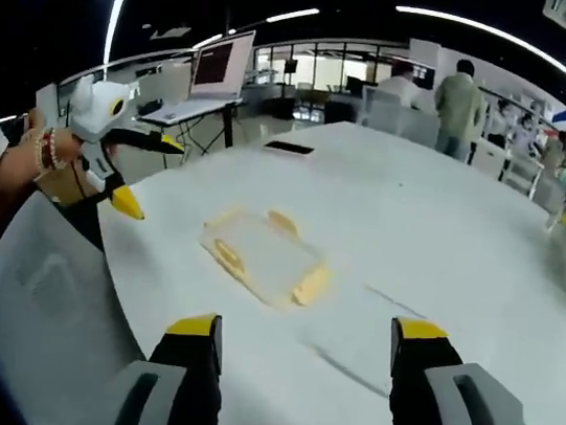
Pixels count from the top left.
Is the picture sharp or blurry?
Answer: It is somewhat blurry, especially around the middle of the scene.
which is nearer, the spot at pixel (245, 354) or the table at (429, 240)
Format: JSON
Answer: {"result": "spot at pixel (245, 354)"}
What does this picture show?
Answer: A clear container with yellowish clips lies on a white surface in front of yellow-tipped gripper fingers, with another hand-held gripper, a laptop and people in a large room beyond.
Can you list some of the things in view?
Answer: Table, laptop, clear container, grippers, people
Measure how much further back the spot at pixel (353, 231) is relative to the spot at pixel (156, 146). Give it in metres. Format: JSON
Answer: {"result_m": 0.056}
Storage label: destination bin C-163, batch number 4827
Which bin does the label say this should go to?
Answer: The label says it should go to bin C-163.
